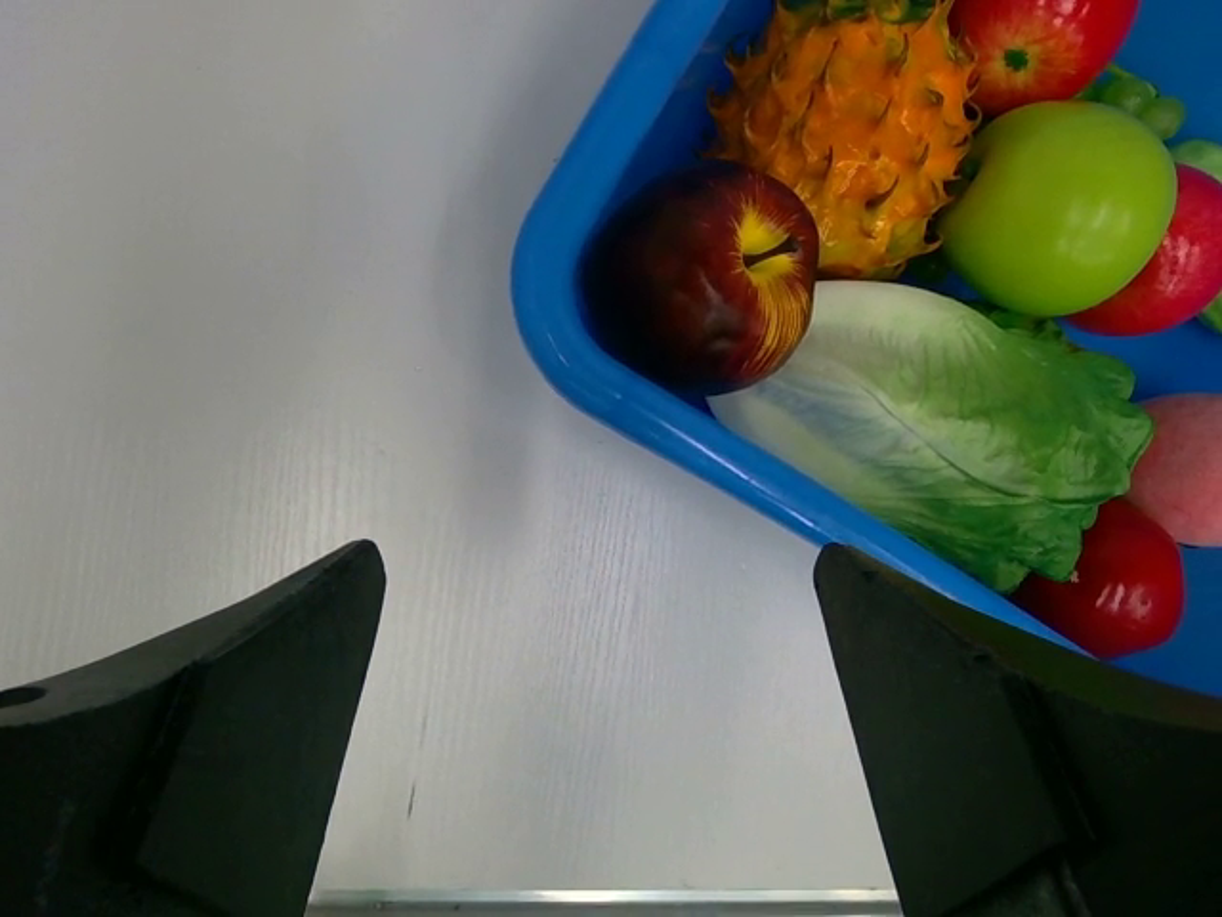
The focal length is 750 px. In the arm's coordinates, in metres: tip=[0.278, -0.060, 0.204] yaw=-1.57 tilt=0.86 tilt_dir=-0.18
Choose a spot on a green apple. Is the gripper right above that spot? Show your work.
Green apple: pixel (1062, 211)
Going straight down, the gripper lands at: (522, 497)
Offset right in the picture ~ 0.185 m
Offset up in the picture ~ 0.110 m
Picture right, in the arm's axes = (cos(yaw), sin(yaw)) = (cos(-1.57), sin(-1.57)) = (0.001, -1.000)
Picture up, in the arm's axes = (-sin(yaw), cos(yaw)) = (1.000, 0.001)
Move = offset right * picture right + offset up * picture up = 0.185 * (0.001, -1.000) + 0.110 * (1.000, 0.001) = (0.110, -0.185) m
Target = tip + move = (0.278, -0.060) + (0.110, -0.185) = (0.388, -0.245) m
Distance to move = sqrt(0.110**2 + (-0.185)**2) = 0.215 m
Lined up (within 0.02 m)? 0.215 >= 0.02, so no
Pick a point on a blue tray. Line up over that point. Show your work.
Blue tray: pixel (646, 125)
Going straight down, the gripper lands at: (522, 497)
Offset right in the picture ~ 0.025 m
Offset up in the picture ~ 0.119 m
Picture right, in the arm's axes = (cos(yaw), sin(yaw)) = (cos(-1.57), sin(-1.57)) = (0.001, -1.000)
Picture up, in the arm's axes = (-sin(yaw), cos(yaw)) = (1.000, 0.001)
Move = offset right * picture right + offset up * picture up = 0.025 * (0.001, -1.000) + 0.119 * (1.000, 0.001) = (0.119, -0.025) m
Target = tip + move = (0.278, -0.060) + (0.119, -0.025) = (0.397, -0.085) m
Distance to move = sqrt(0.119**2 + (-0.025)**2) = 0.122 m
Lined up already (within 0.02 m)? 0.122 >= 0.02, so no
